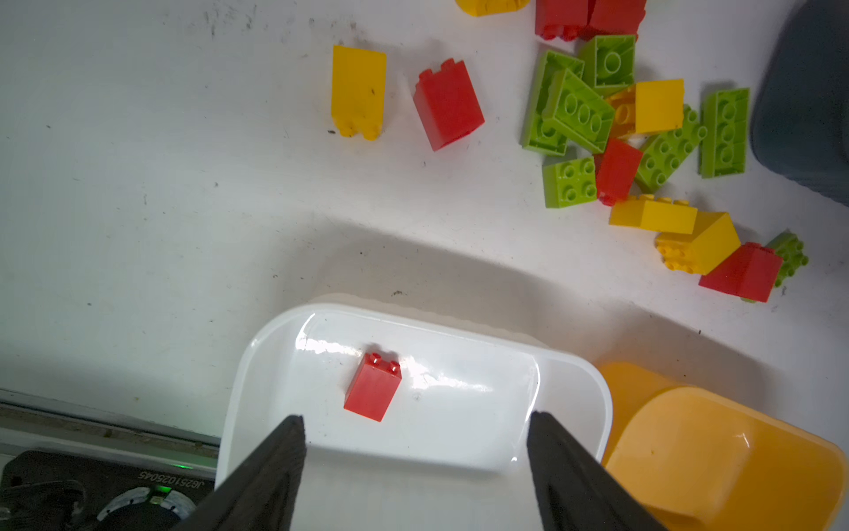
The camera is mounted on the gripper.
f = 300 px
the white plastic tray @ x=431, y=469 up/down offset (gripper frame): Down by 7.2 inches
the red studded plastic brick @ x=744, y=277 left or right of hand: Right
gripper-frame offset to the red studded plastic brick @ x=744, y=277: Right by 10.8 inches, down by 1.4 inches, forward by 6.0 inches
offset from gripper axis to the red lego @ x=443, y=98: Right by 0.7 inches, up by 3.5 inches
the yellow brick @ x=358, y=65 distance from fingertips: 7.4 inches
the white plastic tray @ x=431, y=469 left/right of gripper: Right
